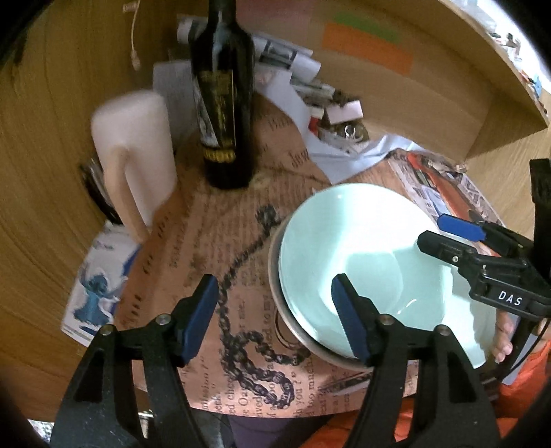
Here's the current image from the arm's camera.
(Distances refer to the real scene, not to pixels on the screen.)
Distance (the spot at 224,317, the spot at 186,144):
0.228m.
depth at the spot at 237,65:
0.170m.
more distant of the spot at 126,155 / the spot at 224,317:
The spot at 224,317.
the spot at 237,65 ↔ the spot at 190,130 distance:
0.131m.
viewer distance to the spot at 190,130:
0.267m.
